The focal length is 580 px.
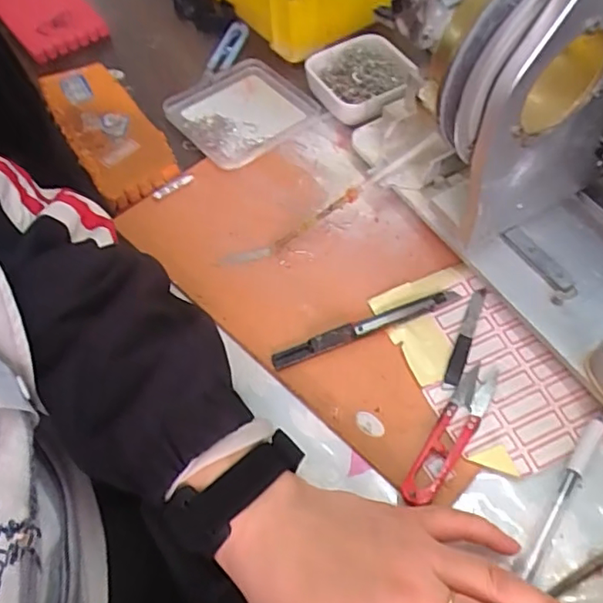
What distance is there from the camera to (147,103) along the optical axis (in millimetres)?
526

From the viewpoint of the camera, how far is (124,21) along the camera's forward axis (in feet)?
2.01

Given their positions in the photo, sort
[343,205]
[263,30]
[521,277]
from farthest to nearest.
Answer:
[263,30], [343,205], [521,277]

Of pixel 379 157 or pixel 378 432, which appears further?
pixel 379 157

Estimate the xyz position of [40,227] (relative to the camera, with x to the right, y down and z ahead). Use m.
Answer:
(-0.149, -0.042, 0.330)

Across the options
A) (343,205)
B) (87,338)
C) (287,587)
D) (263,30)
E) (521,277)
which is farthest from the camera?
(263,30)

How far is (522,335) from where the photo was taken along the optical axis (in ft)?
1.28

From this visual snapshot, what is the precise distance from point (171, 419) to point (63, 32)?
466 mm

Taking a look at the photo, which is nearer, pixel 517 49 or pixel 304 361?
pixel 517 49

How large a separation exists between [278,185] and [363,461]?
0.770 ft

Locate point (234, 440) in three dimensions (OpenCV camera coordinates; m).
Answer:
(-0.036, 0.075, 0.314)

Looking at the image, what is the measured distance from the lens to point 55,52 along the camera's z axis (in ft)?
1.87

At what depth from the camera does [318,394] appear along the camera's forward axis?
374 millimetres

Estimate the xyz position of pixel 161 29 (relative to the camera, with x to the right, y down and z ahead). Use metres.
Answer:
(-0.145, -0.281, 0.600)

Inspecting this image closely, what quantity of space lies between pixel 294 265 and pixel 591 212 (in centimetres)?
22.3

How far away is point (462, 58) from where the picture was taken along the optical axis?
0.946 feet

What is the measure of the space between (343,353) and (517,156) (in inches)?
6.42

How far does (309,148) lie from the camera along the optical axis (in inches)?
19.72

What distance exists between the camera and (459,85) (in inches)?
11.75

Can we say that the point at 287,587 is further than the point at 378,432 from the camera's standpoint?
No

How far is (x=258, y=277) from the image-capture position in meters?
0.43

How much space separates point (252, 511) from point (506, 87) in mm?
253

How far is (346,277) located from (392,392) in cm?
9.3
